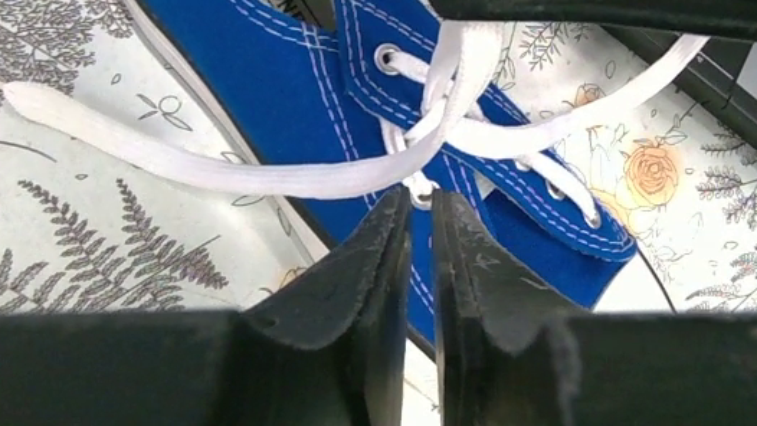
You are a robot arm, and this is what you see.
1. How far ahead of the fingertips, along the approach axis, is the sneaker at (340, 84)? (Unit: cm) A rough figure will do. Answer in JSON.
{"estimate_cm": 4}
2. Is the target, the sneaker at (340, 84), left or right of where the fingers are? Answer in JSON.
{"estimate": "left"}
